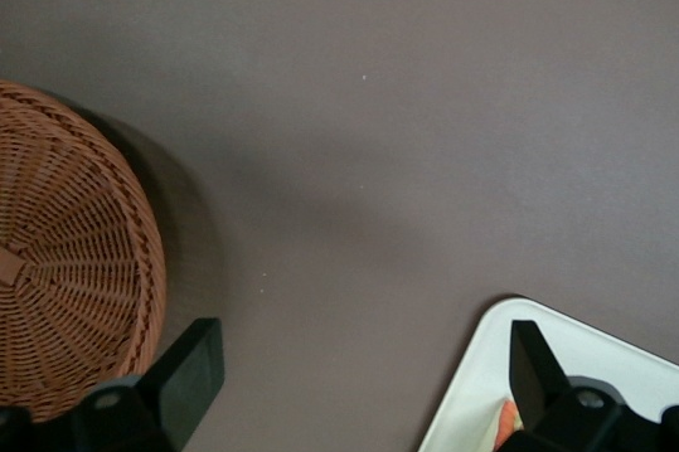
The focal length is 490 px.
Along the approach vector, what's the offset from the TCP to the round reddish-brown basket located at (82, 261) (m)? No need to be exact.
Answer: 0.22 m
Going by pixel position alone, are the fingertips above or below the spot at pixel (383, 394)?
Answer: above
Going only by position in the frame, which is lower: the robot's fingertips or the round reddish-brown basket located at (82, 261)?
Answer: the robot's fingertips
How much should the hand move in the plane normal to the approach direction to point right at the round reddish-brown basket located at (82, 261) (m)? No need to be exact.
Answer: left: 0.25 m, down: 0.06 m
